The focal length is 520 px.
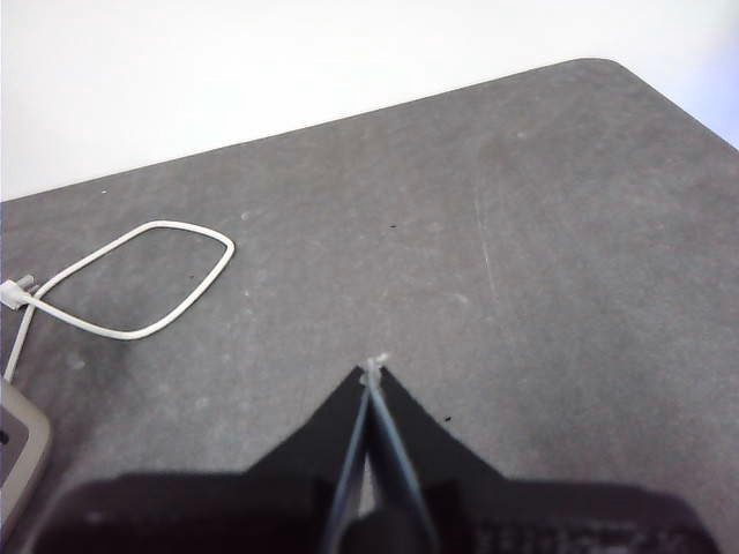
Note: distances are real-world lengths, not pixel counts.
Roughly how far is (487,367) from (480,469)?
0.34 metres

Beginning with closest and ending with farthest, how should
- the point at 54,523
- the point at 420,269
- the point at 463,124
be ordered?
the point at 54,523, the point at 420,269, the point at 463,124

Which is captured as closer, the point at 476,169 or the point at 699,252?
the point at 699,252

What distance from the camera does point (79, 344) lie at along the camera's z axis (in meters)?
0.51

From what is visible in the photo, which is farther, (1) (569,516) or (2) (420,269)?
(2) (420,269)

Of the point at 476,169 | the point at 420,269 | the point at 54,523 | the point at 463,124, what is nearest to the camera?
the point at 54,523

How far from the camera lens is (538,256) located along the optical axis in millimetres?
490

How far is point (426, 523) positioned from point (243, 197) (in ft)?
2.04

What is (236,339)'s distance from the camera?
0.48 meters

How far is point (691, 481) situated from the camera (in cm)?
32.5

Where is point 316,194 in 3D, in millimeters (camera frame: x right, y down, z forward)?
(-75, -99, 632)

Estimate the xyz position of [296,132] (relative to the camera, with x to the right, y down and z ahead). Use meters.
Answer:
(-0.121, -0.210, 0.761)

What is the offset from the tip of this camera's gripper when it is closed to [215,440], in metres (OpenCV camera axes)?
(-0.127, 0.103, 0.273)

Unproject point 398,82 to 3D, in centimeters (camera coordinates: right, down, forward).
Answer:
(2.9, -27.8, 75.0)

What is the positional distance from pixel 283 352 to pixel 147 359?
0.13 metres

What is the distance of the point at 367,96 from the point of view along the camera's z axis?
2.481 feet

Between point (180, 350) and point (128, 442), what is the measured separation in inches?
3.63

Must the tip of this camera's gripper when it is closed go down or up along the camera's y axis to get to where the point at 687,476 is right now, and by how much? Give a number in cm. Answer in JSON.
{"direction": "down", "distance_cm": 10.1}

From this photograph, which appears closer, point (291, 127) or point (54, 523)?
point (54, 523)

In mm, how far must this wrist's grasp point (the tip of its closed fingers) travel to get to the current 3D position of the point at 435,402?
277

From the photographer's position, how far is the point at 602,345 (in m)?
0.41

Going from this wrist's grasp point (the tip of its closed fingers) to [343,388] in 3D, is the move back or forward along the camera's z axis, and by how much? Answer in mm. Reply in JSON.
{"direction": "back", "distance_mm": 22}

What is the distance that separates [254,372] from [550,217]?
32.5cm

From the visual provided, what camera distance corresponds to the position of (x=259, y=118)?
752 millimetres

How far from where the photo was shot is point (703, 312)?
0.41 metres

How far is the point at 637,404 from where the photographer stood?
0.37 meters

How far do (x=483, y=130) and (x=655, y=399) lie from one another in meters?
0.41
